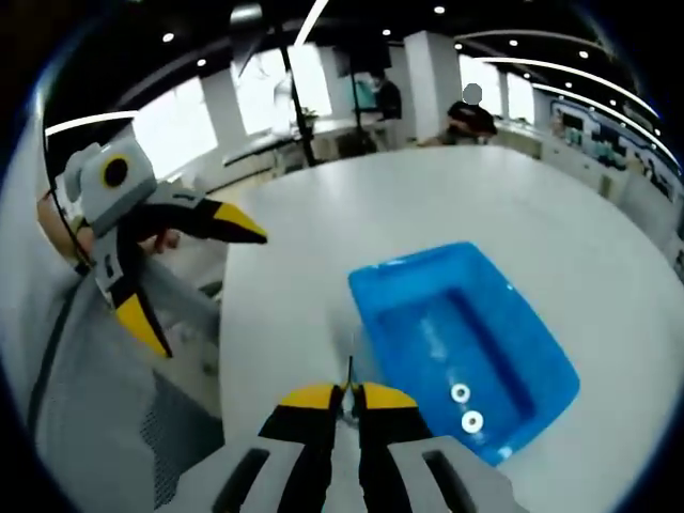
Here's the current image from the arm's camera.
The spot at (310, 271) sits 0.279 m from the camera.
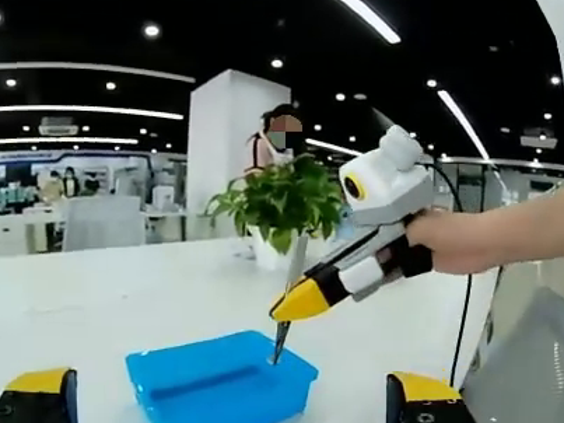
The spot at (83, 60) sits 2.700 m from the camera.
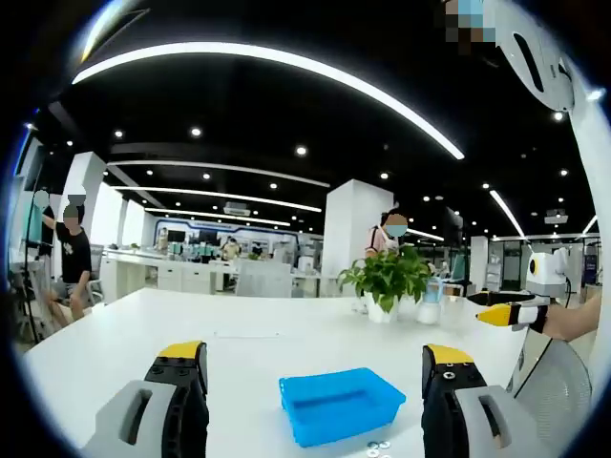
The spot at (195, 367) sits 0.066 m from the camera.
